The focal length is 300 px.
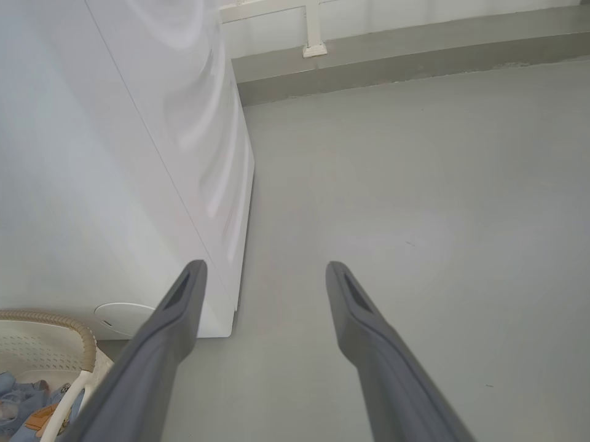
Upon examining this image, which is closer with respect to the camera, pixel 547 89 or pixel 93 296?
pixel 93 296

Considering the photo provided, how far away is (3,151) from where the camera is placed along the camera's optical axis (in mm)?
182

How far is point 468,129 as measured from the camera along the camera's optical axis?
754mm

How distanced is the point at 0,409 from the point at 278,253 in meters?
0.437

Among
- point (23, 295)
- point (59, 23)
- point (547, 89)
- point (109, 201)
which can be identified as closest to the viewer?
point (59, 23)

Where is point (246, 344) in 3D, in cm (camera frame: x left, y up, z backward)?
(7.2, -18.0, -42.4)

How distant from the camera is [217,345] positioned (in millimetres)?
425

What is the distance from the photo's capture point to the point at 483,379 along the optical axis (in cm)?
37.5

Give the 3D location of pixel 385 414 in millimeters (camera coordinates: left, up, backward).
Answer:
(-19, -42, -65)

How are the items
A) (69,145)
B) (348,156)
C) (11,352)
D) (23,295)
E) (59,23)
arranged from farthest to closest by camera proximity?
(348,156) → (11,352) → (23,295) → (69,145) → (59,23)

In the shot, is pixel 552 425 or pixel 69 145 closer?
pixel 69 145

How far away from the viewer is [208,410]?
363 millimetres

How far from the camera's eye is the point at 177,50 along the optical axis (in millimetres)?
307

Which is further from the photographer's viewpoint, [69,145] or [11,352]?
[11,352]

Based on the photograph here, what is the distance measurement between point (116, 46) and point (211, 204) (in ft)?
0.658

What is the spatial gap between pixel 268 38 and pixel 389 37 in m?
0.390

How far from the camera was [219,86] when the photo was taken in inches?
18.11

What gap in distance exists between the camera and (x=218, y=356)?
41.3 cm

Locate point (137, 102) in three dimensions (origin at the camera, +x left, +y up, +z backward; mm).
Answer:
(117, 88, -217)

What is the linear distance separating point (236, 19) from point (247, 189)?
0.664 m

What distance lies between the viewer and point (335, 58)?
977mm

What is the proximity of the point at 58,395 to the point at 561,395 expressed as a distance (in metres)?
0.607

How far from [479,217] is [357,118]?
420 millimetres
